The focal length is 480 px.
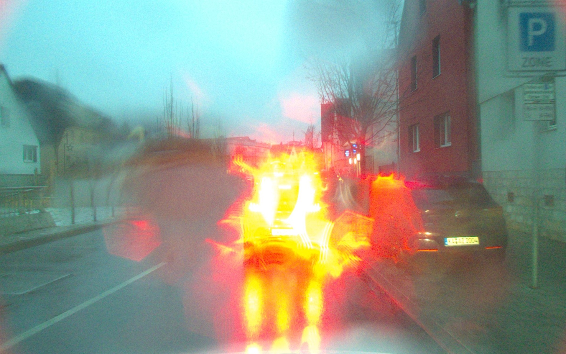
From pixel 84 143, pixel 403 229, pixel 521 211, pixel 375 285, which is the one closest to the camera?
pixel 375 285

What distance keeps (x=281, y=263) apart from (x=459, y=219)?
3.52 m

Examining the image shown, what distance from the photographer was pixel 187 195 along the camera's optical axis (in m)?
28.2

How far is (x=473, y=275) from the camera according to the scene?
7276 millimetres

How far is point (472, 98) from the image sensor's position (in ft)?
49.4

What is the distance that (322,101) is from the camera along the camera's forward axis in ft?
50.1

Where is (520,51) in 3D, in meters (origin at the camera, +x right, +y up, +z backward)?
(2.98, 1.49, -6.10)

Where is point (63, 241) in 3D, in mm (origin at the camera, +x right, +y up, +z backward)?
(-5450, -1555, -11569)

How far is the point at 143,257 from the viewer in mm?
9304

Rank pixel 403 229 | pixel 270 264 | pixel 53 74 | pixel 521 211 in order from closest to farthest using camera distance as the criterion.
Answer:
pixel 403 229 → pixel 270 264 → pixel 521 211 → pixel 53 74

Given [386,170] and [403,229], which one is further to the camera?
[386,170]

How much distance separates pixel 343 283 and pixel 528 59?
386 cm

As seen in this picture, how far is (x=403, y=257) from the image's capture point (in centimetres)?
768

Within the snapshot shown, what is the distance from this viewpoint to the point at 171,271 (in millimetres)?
7811

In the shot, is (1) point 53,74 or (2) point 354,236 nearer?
(2) point 354,236

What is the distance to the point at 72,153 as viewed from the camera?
5040cm

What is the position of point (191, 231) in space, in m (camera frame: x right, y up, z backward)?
(-2.77, -1.58, -13.71)

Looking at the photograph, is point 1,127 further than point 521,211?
Yes

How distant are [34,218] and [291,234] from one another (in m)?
7.13

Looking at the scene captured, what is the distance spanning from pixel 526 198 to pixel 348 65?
5.62 metres

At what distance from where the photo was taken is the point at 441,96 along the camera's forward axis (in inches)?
687

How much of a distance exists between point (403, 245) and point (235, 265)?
117 inches

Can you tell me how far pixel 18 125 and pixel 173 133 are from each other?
1551cm
